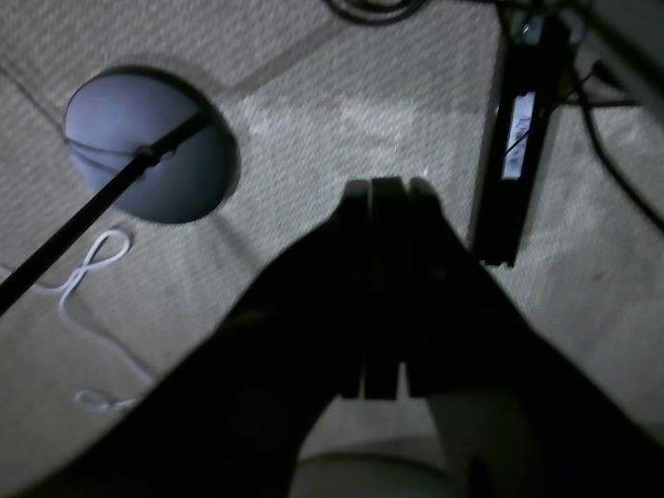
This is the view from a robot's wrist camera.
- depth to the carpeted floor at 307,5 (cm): 51.3
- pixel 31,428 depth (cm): 110.8
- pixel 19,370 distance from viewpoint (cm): 99.1
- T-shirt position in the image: T-shirt not visible.
